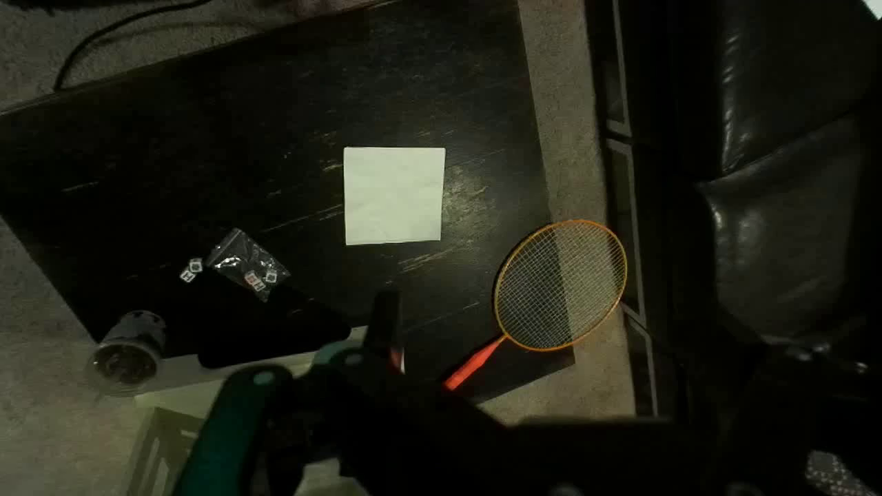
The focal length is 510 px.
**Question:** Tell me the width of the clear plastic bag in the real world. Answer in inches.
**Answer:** 3.0 inches

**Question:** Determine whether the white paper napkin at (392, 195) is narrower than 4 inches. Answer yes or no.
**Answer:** no

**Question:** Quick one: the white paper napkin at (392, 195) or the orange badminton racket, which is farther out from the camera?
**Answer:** the orange badminton racket

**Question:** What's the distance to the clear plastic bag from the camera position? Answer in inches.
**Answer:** 32.5 inches

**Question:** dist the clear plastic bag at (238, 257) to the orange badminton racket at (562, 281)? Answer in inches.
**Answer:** 24.9 inches

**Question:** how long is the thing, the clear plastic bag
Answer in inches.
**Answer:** 4.5 inches

